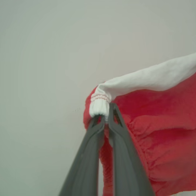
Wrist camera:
### Can you estimate how far the spot at (35, 14) is from the spot at (67, 30)? (in inches) A rough figure will do. Format: JSON
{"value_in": 3}

### Estimate the real-world distance between the spot at (68, 147) and the spot at (20, 132). (in inches) A rough figure will do. Format: JSON
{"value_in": 4}

### which of the spot at (68, 147) and the spot at (20, 132) does the camera see from farther away
Format: JSON
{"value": "spot at (68, 147)"}

### What's the spatial distance between the spot at (94, 29) and the spot at (62, 143)? (in inches) A rough figure will do. Format: JSON
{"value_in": 11}

### Which is the closer of the two, the spot at (94, 29) or the spot at (35, 14)? Format: JSON
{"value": "spot at (35, 14)"}

### Estimate depth: the spot at (67, 30). (in inches) A rough figure will do. Format: JSON
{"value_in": 11}

